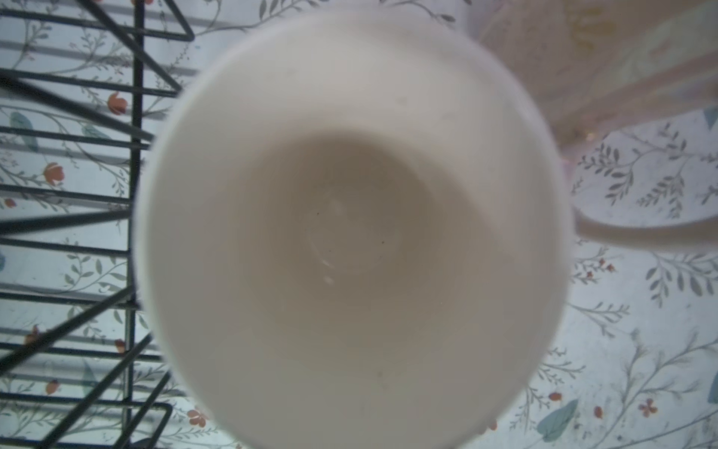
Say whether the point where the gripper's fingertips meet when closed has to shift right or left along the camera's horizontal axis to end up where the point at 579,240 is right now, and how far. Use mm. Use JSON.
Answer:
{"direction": "right", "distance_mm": 139}

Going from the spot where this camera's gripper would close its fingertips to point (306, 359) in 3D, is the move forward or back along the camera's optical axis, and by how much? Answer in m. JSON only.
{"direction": "back", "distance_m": 0.022}

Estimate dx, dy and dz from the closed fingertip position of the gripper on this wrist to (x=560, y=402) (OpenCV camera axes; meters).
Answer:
(0.134, 0.061, 0.070)

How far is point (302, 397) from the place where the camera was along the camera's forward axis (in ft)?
0.20

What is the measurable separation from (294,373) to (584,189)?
0.19 m

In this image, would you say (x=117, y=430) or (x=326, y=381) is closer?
(x=326, y=381)

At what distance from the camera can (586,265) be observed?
15.8 centimetres

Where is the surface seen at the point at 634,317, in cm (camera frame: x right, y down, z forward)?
(18.0, 5.8, 16.1)

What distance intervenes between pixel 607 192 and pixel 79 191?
31.9 centimetres

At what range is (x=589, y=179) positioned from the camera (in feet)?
0.51

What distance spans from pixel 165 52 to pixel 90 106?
2.06 inches

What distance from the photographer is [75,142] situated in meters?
0.15

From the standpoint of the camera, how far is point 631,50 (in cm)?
7.3

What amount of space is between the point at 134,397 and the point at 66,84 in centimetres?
18.0

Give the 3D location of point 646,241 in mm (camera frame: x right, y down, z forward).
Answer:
(182, 13, 157)

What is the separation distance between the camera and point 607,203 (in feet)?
0.51

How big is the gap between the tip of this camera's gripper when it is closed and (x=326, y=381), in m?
0.03

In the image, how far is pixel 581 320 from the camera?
0.16 metres

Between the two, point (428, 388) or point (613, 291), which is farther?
point (613, 291)

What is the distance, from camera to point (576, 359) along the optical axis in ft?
0.53

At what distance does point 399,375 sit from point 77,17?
0.770ft

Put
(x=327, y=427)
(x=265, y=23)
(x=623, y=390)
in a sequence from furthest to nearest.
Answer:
(x=623, y=390), (x=265, y=23), (x=327, y=427)

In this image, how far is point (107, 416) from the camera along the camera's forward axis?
15.9 cm

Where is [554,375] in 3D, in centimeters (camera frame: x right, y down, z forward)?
(12.9, 9.4, 16.3)

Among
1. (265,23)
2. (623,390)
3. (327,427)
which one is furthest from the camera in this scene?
(623,390)
